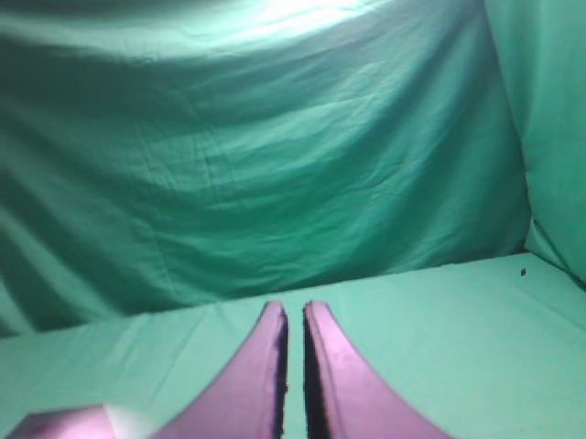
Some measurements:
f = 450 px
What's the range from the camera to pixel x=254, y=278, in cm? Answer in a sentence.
From where the picture was taken, pixel x=254, y=278 is about 73.4 cm away.
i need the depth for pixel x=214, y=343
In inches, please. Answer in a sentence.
Pixel x=214, y=343 appears at a camera distance of 24.1 in.
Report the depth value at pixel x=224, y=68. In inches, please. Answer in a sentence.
The estimated depth of pixel x=224, y=68 from the camera is 24.4 in.
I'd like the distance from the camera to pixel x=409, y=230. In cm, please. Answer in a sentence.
The z-distance from the camera to pixel x=409, y=230 is 69.9 cm.
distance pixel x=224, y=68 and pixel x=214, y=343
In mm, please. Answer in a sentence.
The real-world distance between pixel x=224, y=68 and pixel x=214, y=343 is approximately 377 mm.
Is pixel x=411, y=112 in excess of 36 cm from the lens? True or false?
True.
